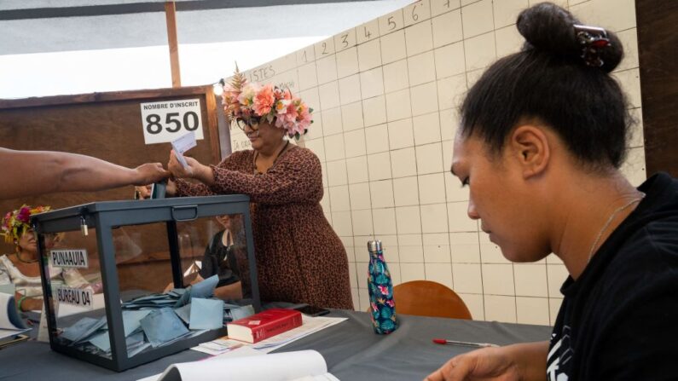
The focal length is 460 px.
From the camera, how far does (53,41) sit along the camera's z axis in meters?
4.06

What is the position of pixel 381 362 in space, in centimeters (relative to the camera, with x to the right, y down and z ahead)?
(10, 40, 106)

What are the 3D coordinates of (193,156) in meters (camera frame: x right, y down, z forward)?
(-0.89, -0.21, 2.79)

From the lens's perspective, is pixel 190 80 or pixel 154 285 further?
pixel 190 80

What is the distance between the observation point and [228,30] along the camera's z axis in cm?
411

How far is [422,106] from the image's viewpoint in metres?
2.89

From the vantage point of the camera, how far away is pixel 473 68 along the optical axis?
8.60 feet

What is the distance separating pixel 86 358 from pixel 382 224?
217 centimetres

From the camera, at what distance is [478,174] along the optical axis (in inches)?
29.5

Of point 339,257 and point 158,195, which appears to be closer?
point 158,195

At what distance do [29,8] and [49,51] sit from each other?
88 cm

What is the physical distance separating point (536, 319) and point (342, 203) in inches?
60.3

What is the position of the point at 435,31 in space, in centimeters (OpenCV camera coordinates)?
(59, -97, 279)

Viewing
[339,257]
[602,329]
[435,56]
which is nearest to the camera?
[602,329]

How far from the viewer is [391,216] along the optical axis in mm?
3154

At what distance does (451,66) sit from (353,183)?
3.56 ft

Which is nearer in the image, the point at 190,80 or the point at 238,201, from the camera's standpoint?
the point at 238,201

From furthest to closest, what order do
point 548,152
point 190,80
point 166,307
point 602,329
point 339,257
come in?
point 190,80 > point 339,257 > point 166,307 > point 548,152 > point 602,329

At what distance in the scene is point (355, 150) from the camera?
3301 mm

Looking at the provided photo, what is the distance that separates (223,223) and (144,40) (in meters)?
3.35

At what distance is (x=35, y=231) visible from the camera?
1.55 meters

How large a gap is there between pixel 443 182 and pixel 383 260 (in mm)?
1666

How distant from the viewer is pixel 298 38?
171 inches
